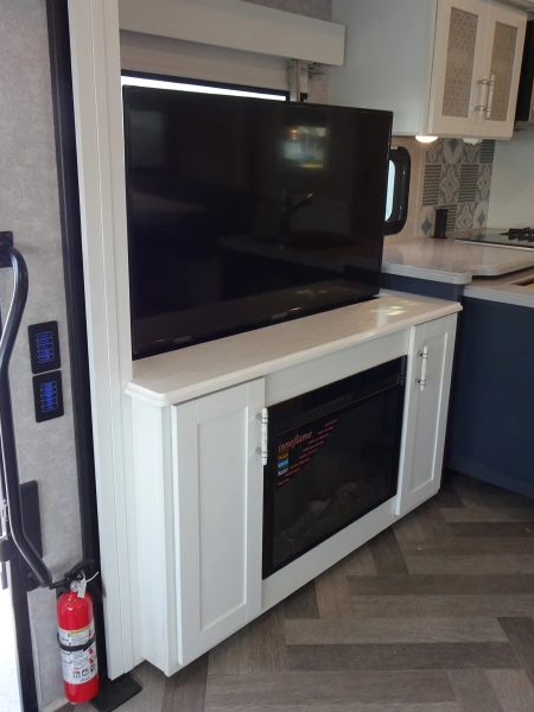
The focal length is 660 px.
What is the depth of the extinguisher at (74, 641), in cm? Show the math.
Edge pixels: (77, 565), (80, 703)
Actual size ≈ 32.5 cm
Apparent size = √((80 − 77)² + (703 − 565)²) = 138 px
Depth = focal length × actual size ÷ apparent size = 660 × 32.5 ÷ 138 = 155.4 cm
